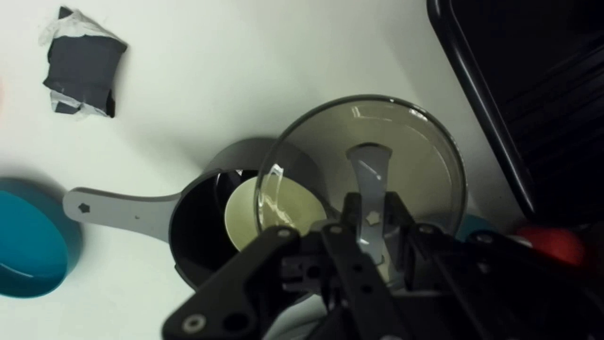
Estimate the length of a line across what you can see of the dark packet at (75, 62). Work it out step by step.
Actual span ~ 5.4 cm
Opposite edges: (46, 57), (117, 70)
Span in the image = sqrt((117 - 46)**2 + (70 - 57)**2) = 72 px
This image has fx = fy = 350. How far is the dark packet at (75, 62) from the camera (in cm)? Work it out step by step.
Distance from the camera = focal length * actual span / span in the image = 350 * 5.4 / 72 = 26.3 cm
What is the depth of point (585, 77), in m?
0.263
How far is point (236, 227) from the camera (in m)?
0.276
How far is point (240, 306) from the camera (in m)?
0.089
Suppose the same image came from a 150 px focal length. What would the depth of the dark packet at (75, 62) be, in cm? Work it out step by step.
Distance from the camera = focal length * actual span / span in the image = 150 * 5.4 / 72 = 11.2 cm
